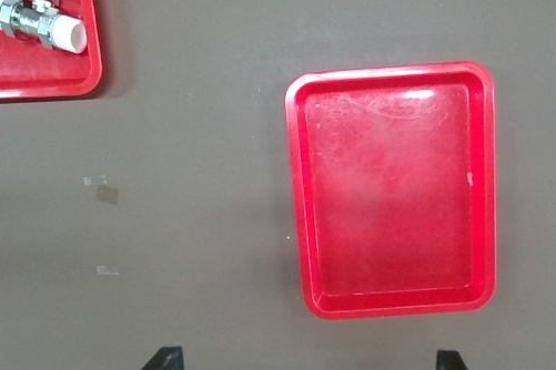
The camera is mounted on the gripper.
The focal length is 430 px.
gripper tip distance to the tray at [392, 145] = 445 millimeters.
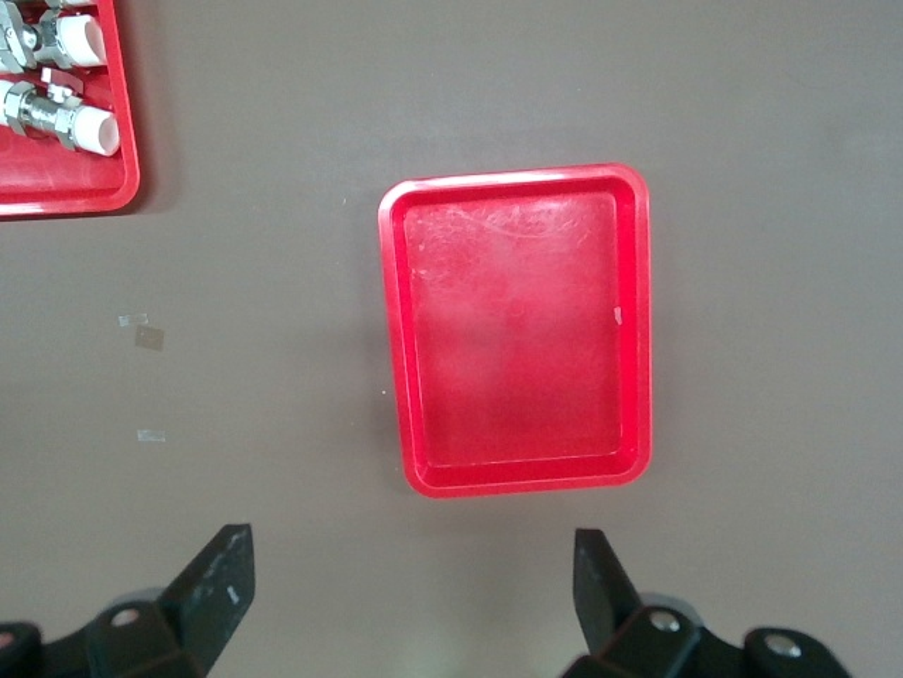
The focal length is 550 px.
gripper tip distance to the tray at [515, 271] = 432 millimeters.
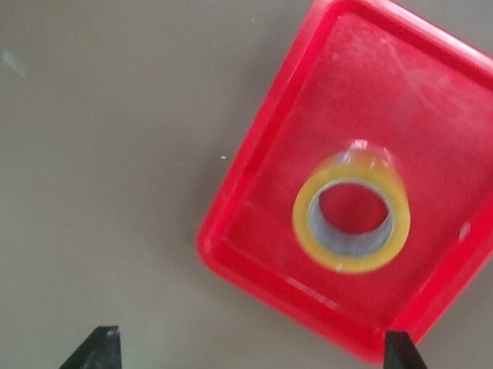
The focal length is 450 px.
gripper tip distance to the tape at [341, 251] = 307 millimeters.
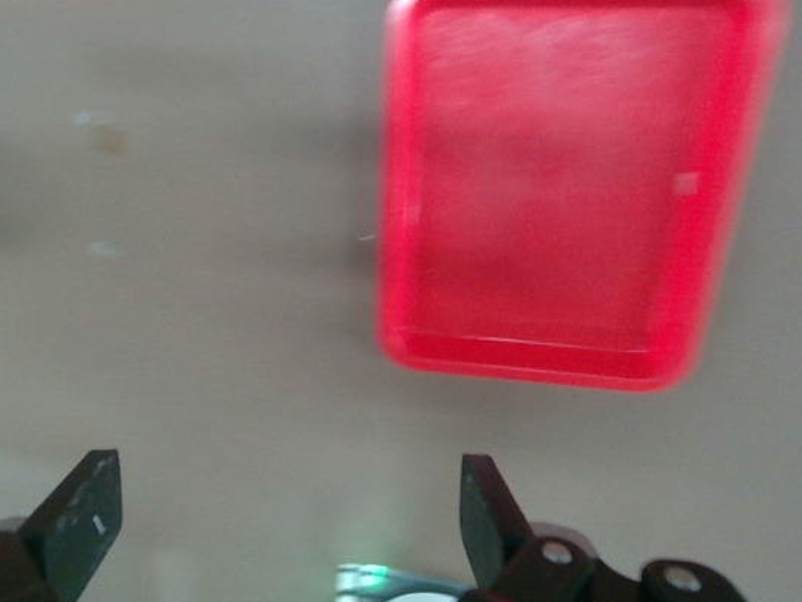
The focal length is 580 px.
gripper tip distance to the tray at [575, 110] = 395 millimeters.
